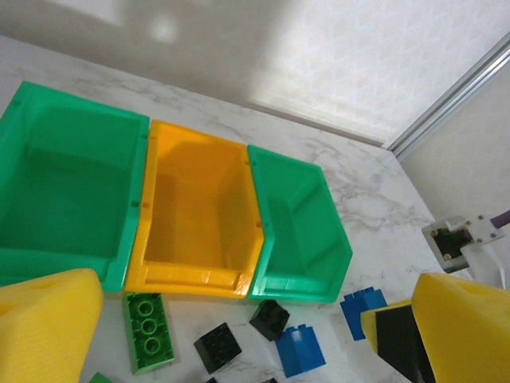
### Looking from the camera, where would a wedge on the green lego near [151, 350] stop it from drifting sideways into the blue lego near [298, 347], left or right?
right

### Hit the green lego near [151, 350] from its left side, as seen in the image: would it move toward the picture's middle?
yes

